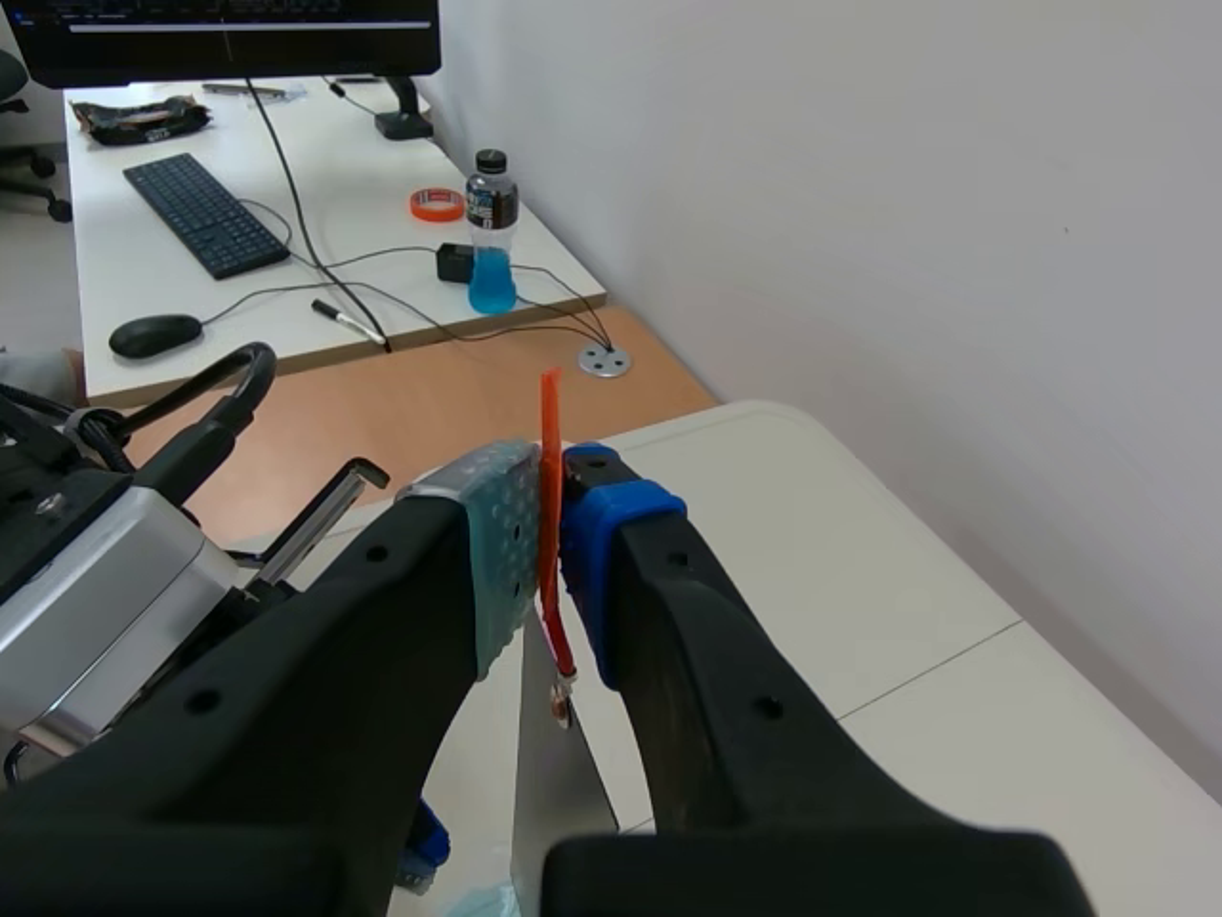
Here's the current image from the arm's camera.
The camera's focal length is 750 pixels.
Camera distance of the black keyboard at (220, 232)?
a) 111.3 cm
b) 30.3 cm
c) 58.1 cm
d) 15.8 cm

a)

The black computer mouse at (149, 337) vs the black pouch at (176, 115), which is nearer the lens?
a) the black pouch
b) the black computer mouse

b)

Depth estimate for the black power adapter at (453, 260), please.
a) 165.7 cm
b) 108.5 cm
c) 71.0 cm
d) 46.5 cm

b)

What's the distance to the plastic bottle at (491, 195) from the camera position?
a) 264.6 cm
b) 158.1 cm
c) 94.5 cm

c)

